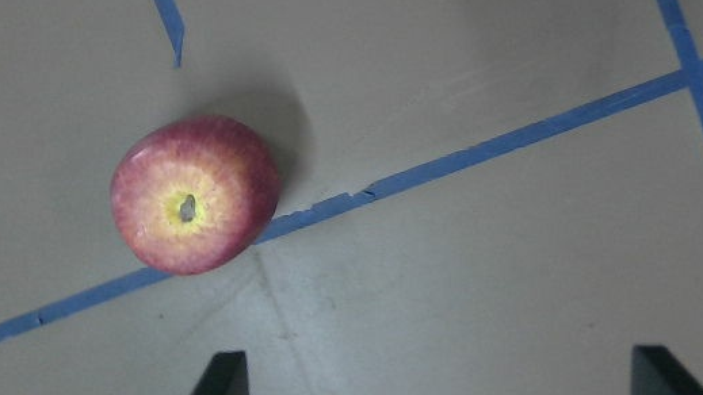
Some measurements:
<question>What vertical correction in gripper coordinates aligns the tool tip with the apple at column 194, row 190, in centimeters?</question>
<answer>2.1 centimeters up</answer>
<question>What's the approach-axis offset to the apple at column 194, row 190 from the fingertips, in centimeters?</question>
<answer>11.7 centimeters</answer>
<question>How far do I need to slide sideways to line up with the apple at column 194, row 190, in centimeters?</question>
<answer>9.7 centimeters left</answer>
